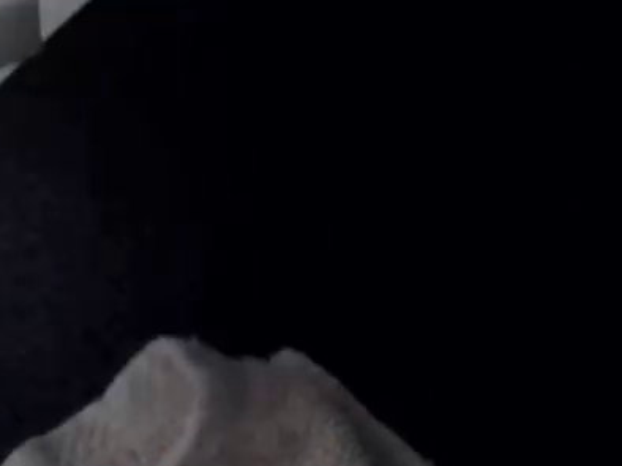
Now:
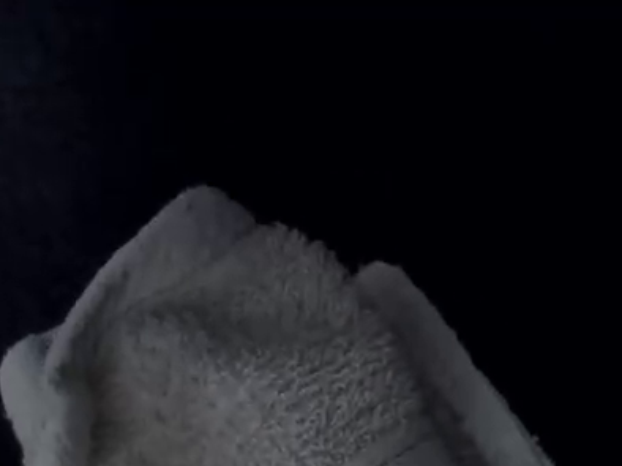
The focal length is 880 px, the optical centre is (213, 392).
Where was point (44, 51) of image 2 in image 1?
[17, 212]
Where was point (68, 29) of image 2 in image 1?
[34, 189]
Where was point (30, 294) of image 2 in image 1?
[29, 423]
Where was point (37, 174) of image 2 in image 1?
[23, 322]
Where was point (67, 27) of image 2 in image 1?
[32, 188]
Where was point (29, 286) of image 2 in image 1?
[27, 417]
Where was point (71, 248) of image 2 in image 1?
[57, 380]
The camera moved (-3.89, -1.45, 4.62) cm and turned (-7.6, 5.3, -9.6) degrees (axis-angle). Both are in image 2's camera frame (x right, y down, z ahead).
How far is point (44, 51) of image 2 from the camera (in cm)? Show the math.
Match in image 1: (17, 212)
Lens distortion: too large to triangulate
Depth ≈ 31.8 cm
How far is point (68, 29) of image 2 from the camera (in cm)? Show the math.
Match in image 1: (34, 189)
Lens distortion: too large to triangulate
Depth ≈ 31.8 cm
